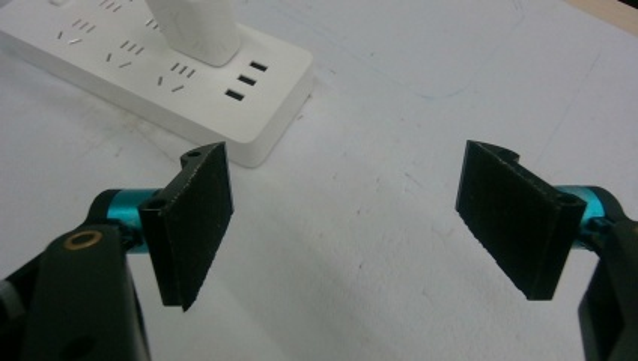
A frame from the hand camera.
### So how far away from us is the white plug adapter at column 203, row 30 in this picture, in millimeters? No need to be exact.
Roughly 194 millimeters.

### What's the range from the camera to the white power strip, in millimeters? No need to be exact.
It's about 217 millimeters away.

